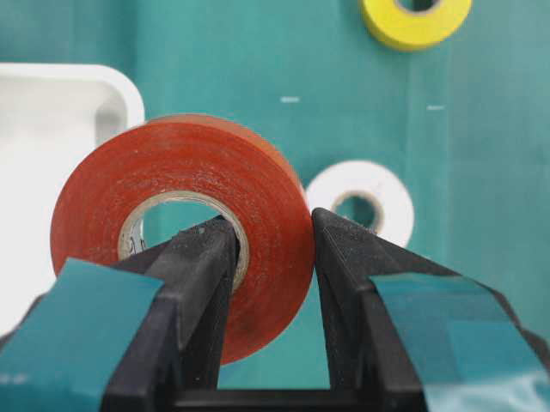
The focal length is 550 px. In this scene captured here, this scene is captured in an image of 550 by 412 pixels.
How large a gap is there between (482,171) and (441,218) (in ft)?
0.149

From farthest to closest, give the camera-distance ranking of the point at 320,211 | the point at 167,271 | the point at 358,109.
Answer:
the point at 358,109, the point at 320,211, the point at 167,271

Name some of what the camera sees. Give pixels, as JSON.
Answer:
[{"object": "orange-red tape", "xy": [185, 223]}]

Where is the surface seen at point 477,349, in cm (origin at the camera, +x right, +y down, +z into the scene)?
(2.8, 2.0, 7.3)

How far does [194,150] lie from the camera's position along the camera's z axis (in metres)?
0.139

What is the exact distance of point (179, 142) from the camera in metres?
0.139

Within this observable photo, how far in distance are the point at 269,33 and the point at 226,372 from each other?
0.799 ft

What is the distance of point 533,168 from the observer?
0.394 metres

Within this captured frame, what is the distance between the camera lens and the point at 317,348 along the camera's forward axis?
39.5 cm

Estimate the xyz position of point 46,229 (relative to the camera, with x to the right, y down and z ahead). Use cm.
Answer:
(-15.7, 2.0, 39.1)

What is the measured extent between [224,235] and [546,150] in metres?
0.339

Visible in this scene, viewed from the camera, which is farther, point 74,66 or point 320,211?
point 74,66

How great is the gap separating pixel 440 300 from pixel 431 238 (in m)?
0.322

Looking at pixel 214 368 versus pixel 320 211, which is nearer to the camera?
pixel 214 368

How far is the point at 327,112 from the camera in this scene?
1.272 ft

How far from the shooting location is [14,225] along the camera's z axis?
39.0 cm

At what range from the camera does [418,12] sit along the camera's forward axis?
36.8cm

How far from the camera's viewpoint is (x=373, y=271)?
0.337ft
